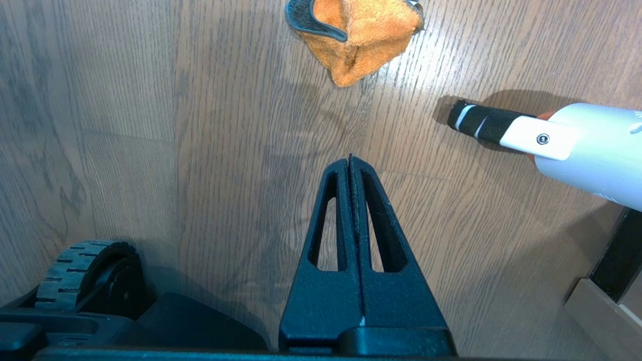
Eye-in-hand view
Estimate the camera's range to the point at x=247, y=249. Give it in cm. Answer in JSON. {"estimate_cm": 49.1}
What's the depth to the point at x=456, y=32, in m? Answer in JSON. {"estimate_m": 0.377}
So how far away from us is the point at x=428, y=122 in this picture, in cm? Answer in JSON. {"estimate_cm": 41.4}
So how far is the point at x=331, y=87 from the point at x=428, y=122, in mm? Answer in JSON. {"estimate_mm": 133}
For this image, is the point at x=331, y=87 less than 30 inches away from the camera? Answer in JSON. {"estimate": true}
